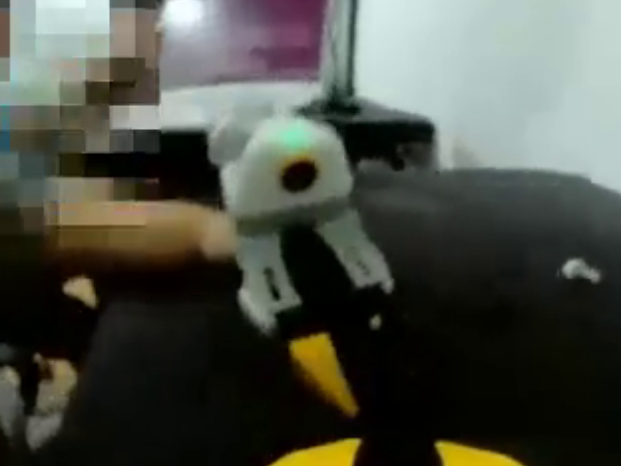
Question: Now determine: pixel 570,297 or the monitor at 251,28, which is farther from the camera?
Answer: monitor at 251,28

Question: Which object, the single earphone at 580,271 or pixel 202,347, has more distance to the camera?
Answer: single earphone at 580,271

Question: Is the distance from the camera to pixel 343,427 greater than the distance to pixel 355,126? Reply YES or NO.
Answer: NO

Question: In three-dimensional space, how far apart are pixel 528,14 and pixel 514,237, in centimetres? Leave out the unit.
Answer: 64.6

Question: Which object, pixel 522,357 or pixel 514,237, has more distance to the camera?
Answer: pixel 514,237

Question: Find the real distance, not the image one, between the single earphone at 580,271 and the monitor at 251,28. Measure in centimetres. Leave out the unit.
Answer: 64.0

